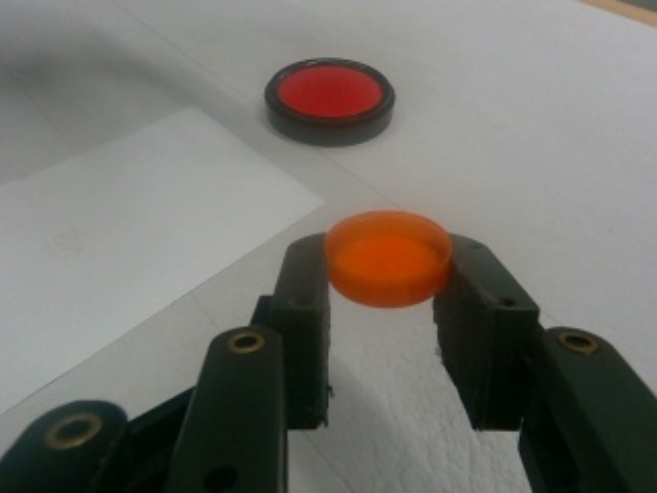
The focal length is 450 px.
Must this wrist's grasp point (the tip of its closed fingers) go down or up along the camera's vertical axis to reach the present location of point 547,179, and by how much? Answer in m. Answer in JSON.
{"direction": "up", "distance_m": 0.038}

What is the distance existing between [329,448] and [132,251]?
0.351 ft

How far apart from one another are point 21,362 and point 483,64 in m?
0.288

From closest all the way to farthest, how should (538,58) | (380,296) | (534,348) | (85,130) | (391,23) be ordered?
(534,348) → (380,296) → (85,130) → (538,58) → (391,23)

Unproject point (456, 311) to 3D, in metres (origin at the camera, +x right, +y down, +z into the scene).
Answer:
(0.025, 0.013, 0.086)

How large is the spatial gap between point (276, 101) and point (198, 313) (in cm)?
12.1

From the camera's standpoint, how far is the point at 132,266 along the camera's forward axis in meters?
0.172

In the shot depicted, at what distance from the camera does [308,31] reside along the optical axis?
312mm

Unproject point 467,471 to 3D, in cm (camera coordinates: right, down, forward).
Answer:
(3.9, 6.3, 12.4)

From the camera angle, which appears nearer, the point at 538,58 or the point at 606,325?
the point at 606,325

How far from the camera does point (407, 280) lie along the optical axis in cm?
9.0

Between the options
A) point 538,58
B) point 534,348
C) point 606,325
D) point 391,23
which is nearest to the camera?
point 534,348

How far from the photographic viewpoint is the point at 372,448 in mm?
128

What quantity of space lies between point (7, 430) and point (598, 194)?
0.242 metres

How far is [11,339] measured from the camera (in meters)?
0.151

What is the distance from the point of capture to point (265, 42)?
29.9 centimetres

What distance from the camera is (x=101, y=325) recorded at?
155mm

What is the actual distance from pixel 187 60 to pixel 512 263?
0.229 metres

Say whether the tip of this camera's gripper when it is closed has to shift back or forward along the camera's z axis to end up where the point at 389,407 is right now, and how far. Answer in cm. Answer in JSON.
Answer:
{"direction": "forward", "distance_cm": 2.4}

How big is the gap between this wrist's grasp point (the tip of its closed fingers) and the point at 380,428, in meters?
0.052

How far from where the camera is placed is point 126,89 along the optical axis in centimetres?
25.7

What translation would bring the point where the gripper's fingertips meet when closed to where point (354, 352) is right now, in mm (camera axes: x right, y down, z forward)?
(-4, 29, 36)

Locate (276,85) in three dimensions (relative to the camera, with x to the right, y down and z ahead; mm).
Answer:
(-28, -86, 238)

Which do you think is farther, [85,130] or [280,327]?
[85,130]

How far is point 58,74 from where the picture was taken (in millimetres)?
266

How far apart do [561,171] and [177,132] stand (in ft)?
0.631

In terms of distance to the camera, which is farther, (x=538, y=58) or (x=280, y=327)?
(x=538, y=58)
